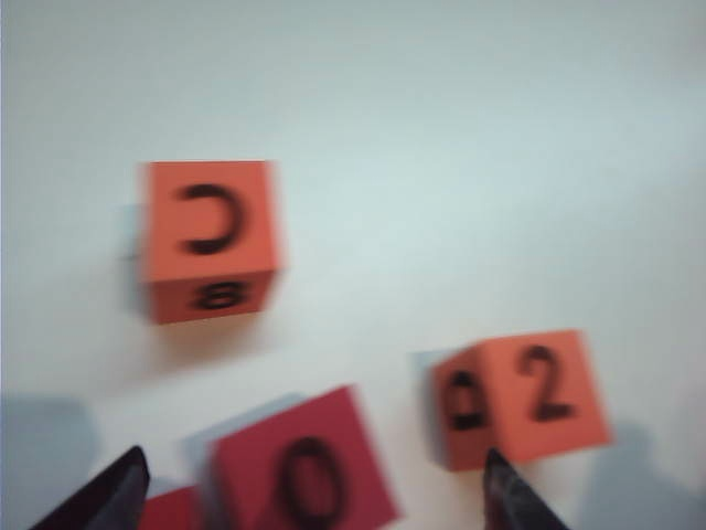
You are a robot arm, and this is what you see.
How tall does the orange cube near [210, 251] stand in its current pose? 5.2 centimetres
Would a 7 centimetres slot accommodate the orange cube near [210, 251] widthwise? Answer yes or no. yes
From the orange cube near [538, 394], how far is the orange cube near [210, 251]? 14.1 centimetres
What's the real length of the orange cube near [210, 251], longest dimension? 6.7 centimetres
